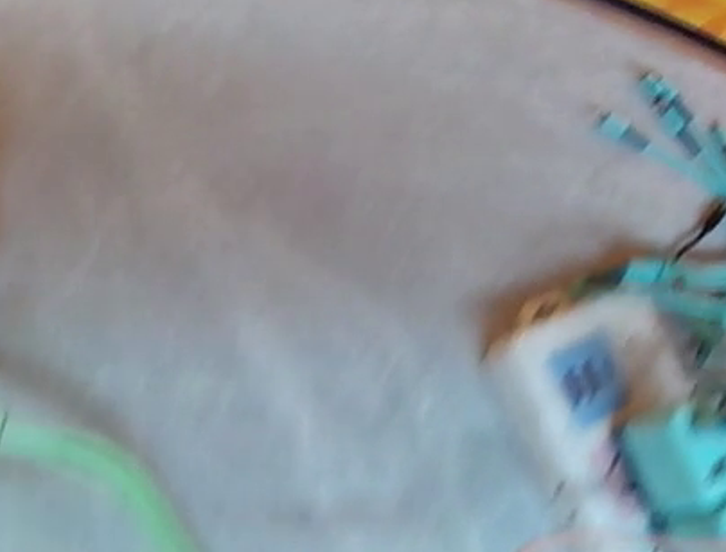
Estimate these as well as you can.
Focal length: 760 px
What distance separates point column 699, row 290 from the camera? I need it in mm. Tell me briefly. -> The estimated depth of point column 699, row 290 from the camera is 378 millimeters.
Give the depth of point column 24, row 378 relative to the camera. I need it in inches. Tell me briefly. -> In camera coordinates, point column 24, row 378 has a depth of 10.7 inches.
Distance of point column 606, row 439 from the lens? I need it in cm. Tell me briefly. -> Point column 606, row 439 appears at a camera distance of 29.6 centimeters.
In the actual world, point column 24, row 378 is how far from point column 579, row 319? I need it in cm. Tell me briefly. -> Straight-line distance, point column 24, row 378 to point column 579, row 319: 23.3 centimeters.
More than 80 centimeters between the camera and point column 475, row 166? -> No.
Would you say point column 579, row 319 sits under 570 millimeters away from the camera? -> Yes.
